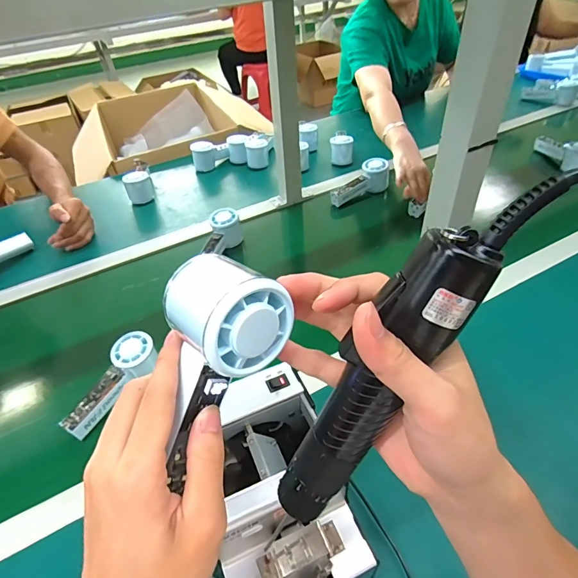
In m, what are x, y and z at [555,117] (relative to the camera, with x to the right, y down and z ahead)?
(0.826, -0.532, 1.244)

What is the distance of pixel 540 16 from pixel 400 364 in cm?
240.5

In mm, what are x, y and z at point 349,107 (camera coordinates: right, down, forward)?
(199, -598, 1319)

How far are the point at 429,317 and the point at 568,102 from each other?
1420 mm

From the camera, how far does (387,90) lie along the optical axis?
100.9cm

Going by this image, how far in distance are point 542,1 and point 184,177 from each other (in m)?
2.006

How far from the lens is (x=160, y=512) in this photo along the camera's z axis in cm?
19.9

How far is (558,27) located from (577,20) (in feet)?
0.258

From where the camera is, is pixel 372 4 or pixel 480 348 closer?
pixel 480 348

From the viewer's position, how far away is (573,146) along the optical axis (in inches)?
35.97

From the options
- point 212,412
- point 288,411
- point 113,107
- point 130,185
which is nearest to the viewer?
point 212,412

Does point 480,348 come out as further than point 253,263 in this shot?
No

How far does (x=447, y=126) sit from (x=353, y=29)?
0.909 metres

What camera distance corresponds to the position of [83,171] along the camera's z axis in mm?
1263

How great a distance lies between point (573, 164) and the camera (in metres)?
0.925

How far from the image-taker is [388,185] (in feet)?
3.031

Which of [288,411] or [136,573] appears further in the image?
[288,411]

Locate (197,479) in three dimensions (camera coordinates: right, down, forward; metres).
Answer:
(-0.049, 0.101, 0.213)

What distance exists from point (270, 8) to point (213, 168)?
1.465 feet

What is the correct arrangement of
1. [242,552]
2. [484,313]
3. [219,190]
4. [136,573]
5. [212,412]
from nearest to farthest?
[136,573], [212,412], [242,552], [484,313], [219,190]

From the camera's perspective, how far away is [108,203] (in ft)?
3.125

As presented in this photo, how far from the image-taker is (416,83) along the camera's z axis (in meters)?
1.225

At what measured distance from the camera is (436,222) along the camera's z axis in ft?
1.603
